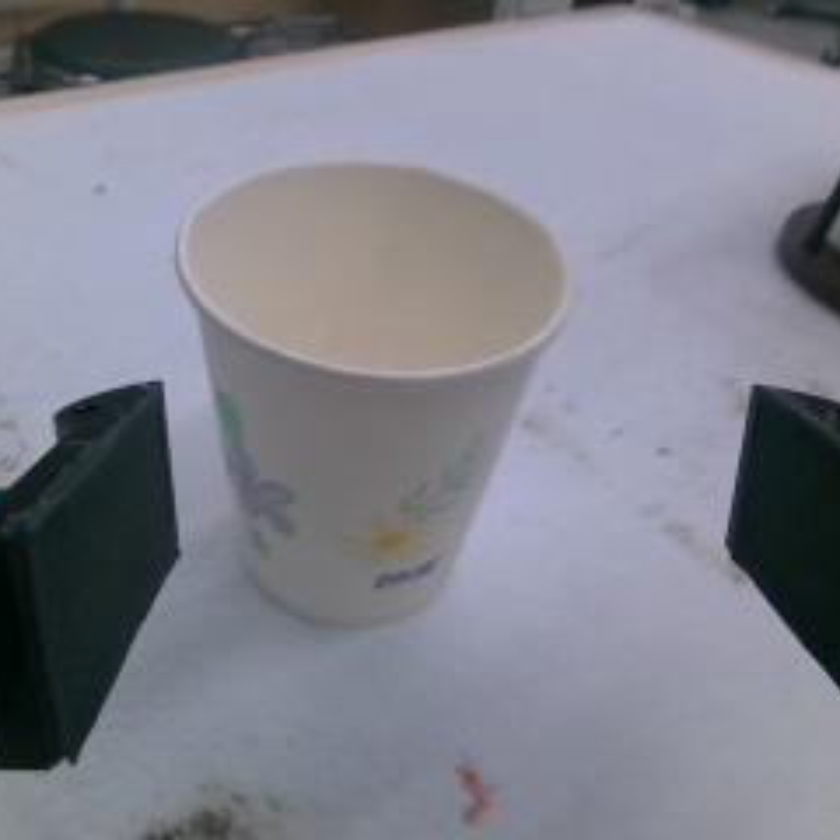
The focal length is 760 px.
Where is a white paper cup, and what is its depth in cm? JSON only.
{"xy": [376, 285], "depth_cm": 16.5}
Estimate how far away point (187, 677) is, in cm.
15.9
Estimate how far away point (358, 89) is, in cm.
43.2
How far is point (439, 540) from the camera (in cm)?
15.6
